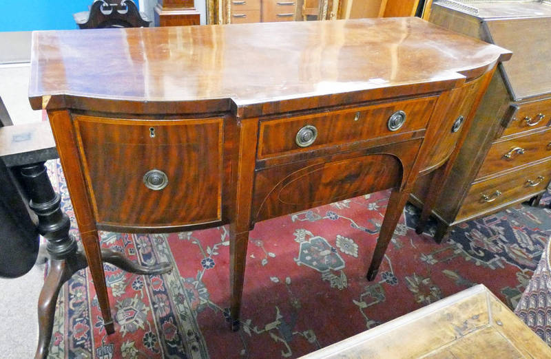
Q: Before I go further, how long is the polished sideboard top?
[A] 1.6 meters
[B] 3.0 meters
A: A
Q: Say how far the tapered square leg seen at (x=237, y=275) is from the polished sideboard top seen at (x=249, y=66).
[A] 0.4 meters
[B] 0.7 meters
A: B
